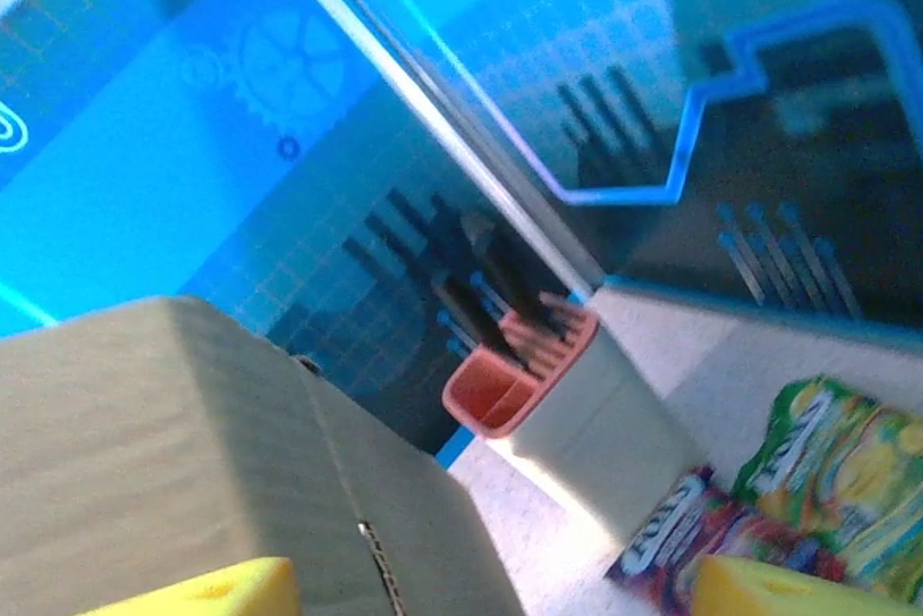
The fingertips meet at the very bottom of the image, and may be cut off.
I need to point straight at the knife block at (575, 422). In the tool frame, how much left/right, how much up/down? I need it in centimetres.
The gripper should go 6.6 cm to the right and 18.3 cm down.
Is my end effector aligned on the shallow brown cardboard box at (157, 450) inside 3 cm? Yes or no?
no
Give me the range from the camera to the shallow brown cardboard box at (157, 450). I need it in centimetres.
Its depth is about 12.2 cm.
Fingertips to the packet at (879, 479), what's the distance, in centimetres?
42.6 cm from the fingertips.
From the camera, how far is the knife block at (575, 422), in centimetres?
It's about 47.7 cm away.
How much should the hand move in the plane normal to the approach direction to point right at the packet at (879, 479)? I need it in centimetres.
To center the packet at (879, 479) on the tool axis, the gripper moves 26.7 cm to the right and 18.8 cm down.
